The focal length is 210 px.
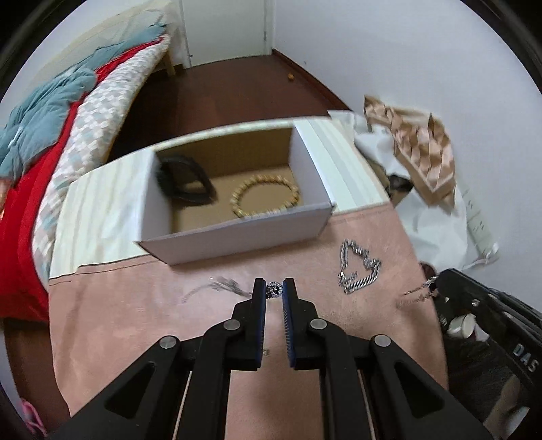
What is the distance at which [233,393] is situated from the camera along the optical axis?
15.9 cm

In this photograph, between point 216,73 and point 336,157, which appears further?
point 216,73

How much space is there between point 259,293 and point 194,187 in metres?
0.204

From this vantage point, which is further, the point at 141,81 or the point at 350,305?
the point at 141,81

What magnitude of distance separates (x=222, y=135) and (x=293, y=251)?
156 mm

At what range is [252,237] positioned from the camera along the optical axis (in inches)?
7.71

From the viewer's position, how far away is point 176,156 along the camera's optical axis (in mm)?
215

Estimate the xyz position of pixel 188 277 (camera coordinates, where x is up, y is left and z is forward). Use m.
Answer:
(-0.053, 0.093, 0.213)

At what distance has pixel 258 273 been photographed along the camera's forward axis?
218 millimetres

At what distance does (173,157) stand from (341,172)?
0.230 metres

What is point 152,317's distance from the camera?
189mm

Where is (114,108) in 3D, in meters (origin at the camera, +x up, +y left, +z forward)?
(0.376, 0.487, 0.417)

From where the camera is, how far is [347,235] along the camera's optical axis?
0.241 meters

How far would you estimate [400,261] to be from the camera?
0.226 meters

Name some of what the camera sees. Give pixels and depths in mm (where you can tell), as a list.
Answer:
- heavy silver curb-link chain [358,271]
- small round studded pendant [273,289]: 131 mm
- pale striped cloth [98,217]: 240 mm
- pink suede-like mat [142,325]: 183 mm
- black band [185,183]

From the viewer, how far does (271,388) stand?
0.537 ft

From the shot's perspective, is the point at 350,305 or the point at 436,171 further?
the point at 436,171

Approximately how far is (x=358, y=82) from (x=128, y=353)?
1306 millimetres
